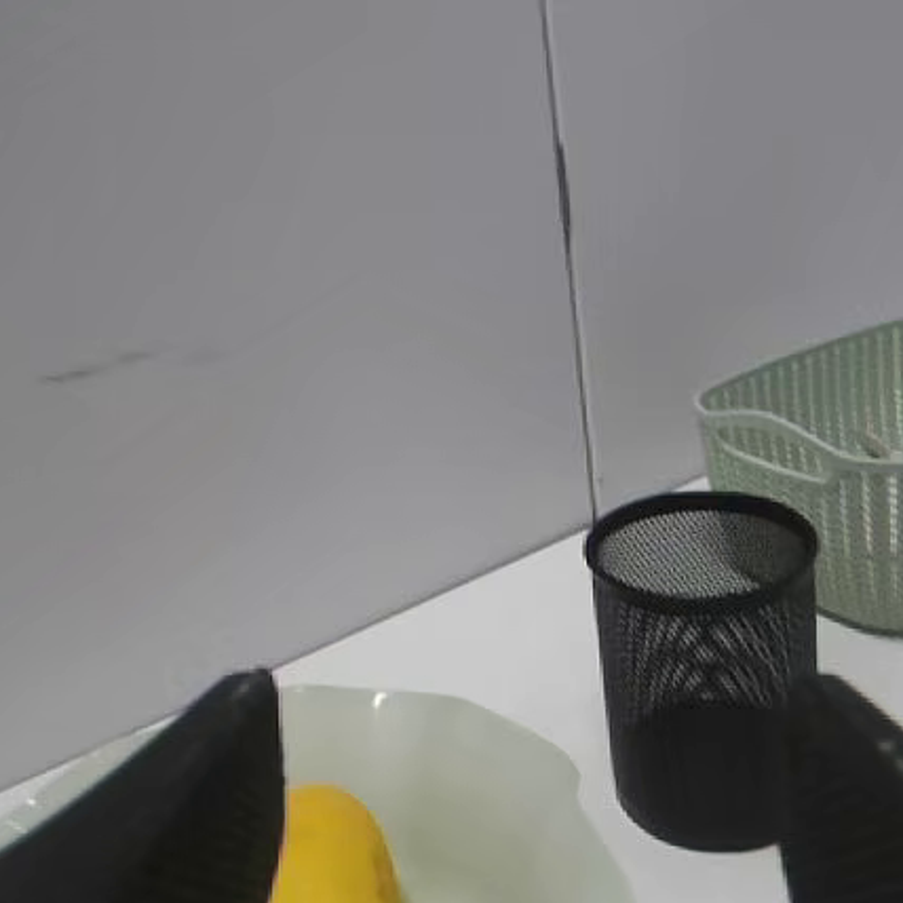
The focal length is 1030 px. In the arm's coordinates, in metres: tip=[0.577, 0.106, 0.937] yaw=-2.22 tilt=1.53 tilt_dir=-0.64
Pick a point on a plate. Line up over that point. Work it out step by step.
Plate: pixel (515, 813)
Where the gripper would land: below the picture
Error right in the picture ≈ -0.015 m
Error up in the picture ≈ 0.163 m
Picture right, in the arm's axes = (cos(yaw), sin(yaw)) = (cos(-2.22), sin(-2.22)) = (-0.605, -0.797)
Picture up, in the arm's axes = (-sin(yaw), cos(yaw)) = (0.797, -0.605)
Move = error right · picture right + error up · picture up = -0.015 · (-0.605, -0.797) + 0.163 · (0.797, -0.605) = (0.139, -0.087) m
Goal = tip + move = (0.577, 0.106) + (0.139, -0.087) = (0.716, 0.019) m
Distance to move = √(0.139² + (-0.087)²) = 0.164 m
Lined up already (within 0.02 m)? 0.164 ≥ 0.02, so no
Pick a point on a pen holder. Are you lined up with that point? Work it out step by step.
Pen holder: pixel (697, 667)
Where the gripper would land: below the picture
Error right in the picture ≈ 0.048 m
Error up in the picture ≈ 0.188 m
Picture right, in the arm's axes = (cos(yaw), sin(yaw)) = (cos(-2.22), sin(-2.22)) = (-0.605, -0.797)
Picture up, in the arm's axes = (-sin(yaw), cos(yaw)) = (0.797, -0.605)
Move = error right · picture right + error up · picture up = 0.048 · (-0.605, -0.797) + 0.188 · (0.797, -0.605) = (0.121, -0.152) m
Goal = tip + move = (0.577, 0.106) + (0.121, -0.152) = (0.698, -0.046) m
Distance to move = √(0.121² + (-0.152)²) = 0.194 m
Lined up (within 0.02 m)? 0.194 ≥ 0.02, so no
